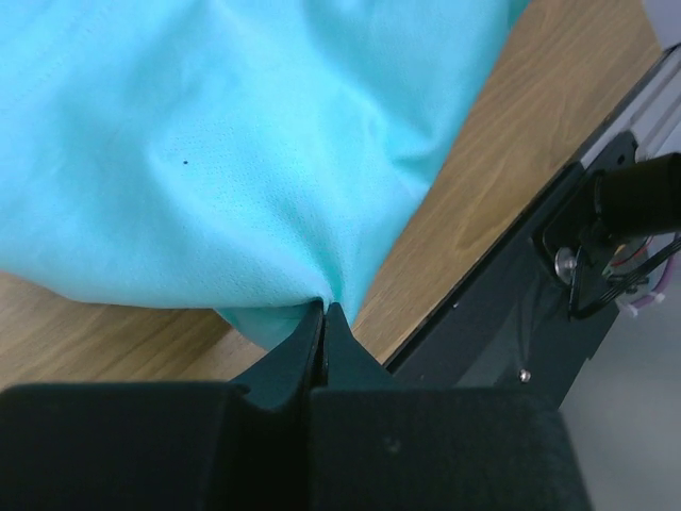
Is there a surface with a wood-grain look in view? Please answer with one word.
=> Yes
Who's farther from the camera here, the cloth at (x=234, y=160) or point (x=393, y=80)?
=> point (x=393, y=80)
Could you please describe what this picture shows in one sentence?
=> A dark gripper is pinching a piece of turquoise fabric above a wood-grain surface, with some black hardware and cables off to the right.
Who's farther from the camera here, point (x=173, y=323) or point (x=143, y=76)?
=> point (x=173, y=323)
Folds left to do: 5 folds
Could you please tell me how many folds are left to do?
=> There are 5 folds left to do.
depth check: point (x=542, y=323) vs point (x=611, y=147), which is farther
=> point (x=611, y=147)
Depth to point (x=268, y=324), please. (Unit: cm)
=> 14.0
